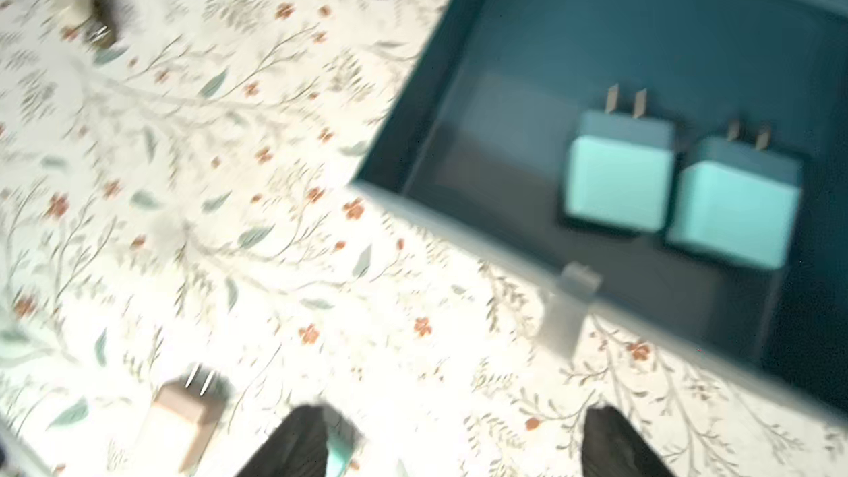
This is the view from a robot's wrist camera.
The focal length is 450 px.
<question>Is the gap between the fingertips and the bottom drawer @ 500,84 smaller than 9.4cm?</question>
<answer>No</answer>
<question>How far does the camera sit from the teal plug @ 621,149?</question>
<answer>Roughly 19.3cm</answer>
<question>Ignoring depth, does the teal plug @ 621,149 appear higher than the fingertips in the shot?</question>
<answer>Yes</answer>
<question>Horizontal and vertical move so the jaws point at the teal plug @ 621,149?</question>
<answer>Right by 6.6cm, up by 1.0cm</answer>
